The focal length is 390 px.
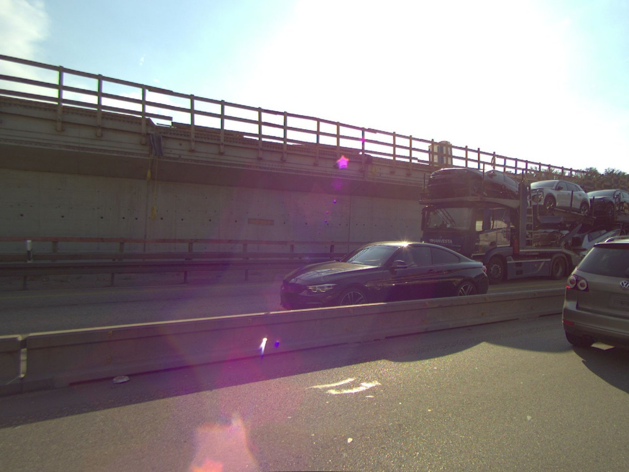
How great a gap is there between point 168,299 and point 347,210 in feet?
40.6

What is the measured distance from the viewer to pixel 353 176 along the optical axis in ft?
60.6

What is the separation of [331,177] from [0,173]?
12281 millimetres

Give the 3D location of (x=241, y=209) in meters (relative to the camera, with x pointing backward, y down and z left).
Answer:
(-16.76, -1.10, 3.14)

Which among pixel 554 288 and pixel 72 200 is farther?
pixel 72 200

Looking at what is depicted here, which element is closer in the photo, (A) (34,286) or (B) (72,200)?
(A) (34,286)

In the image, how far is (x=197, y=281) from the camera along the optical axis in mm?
11927

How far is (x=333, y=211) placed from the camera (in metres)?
19.2

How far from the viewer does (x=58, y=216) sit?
44.1ft

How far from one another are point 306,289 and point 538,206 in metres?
13.0

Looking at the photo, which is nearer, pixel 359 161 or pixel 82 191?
pixel 82 191

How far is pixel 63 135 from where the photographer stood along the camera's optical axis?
41.2 ft

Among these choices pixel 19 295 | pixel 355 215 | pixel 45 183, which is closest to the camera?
pixel 19 295

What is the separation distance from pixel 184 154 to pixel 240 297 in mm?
7768

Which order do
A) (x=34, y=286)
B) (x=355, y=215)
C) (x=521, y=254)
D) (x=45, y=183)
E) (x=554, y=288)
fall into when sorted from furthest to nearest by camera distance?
(x=355, y=215), (x=521, y=254), (x=45, y=183), (x=34, y=286), (x=554, y=288)

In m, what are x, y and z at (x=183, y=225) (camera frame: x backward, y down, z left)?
(-15.56, -0.38, 5.26)

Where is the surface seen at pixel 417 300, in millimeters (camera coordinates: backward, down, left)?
(-6168, 988, -1649)

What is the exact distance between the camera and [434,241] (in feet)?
45.1

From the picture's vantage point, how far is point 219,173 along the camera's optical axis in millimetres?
15728

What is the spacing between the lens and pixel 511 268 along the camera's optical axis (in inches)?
538

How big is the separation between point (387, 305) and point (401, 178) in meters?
15.0

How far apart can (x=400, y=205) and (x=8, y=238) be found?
17.1 m

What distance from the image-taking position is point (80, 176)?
542 inches
